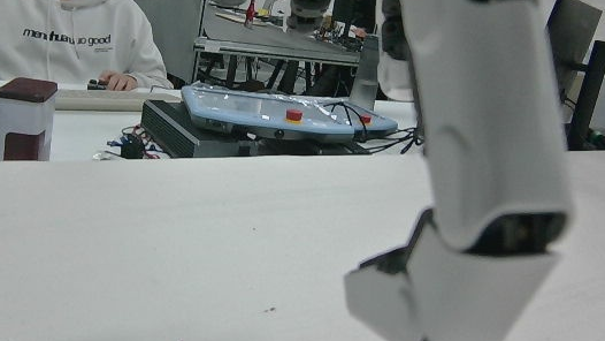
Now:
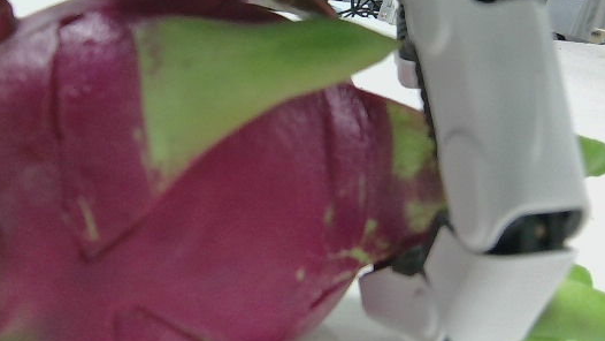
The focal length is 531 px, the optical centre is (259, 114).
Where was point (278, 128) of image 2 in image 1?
out of view
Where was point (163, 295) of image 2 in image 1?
out of view
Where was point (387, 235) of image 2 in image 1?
out of view
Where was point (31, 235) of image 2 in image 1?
out of view
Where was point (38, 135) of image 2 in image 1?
out of view
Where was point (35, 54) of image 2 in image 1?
out of view
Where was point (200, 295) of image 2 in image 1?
out of view
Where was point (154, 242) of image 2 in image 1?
out of view
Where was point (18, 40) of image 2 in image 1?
out of view
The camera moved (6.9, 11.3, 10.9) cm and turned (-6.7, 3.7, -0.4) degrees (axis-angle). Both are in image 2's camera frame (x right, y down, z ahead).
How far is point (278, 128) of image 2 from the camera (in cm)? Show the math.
Same point in image 1: out of view, so can't triangulate
Estimated depth ≈ 9.5 cm
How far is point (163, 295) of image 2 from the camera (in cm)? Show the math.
Same point in image 1: out of view, so can't triangulate
Estimated depth ≈ 8.8 cm
